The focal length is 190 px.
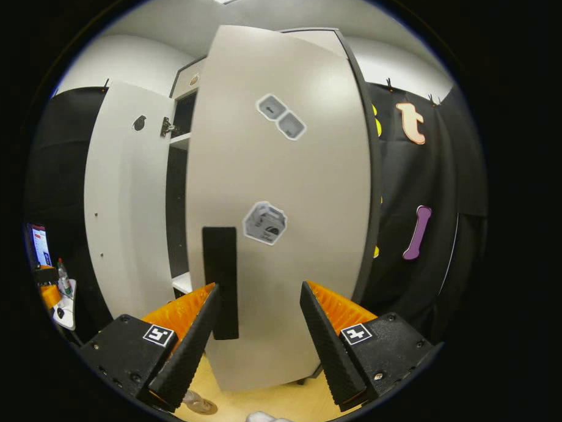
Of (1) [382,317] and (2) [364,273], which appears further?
(2) [364,273]

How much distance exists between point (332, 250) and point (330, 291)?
0.429ft

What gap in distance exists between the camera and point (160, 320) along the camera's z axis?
0.234 feet

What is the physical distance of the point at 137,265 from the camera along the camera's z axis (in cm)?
34.2

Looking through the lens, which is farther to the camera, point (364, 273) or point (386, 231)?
point (386, 231)

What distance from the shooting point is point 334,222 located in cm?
25.1

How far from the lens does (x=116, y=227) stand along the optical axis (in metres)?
0.288

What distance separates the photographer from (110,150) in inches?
9.52

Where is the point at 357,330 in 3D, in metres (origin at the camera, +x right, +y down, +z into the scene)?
(0.044, 0.068, 0.068)

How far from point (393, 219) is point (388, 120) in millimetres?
540

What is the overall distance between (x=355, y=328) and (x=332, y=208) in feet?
0.634

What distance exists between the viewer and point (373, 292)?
72.5 centimetres

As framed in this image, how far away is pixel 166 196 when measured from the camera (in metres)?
0.440

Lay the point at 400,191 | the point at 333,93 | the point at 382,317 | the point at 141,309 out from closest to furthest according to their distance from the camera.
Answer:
the point at 382,317 → the point at 333,93 → the point at 141,309 → the point at 400,191

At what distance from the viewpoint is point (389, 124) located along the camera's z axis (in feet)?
2.126

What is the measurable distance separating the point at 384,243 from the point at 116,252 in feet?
3.091

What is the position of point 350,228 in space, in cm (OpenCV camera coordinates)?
(10.4, 2.7, 25.8)
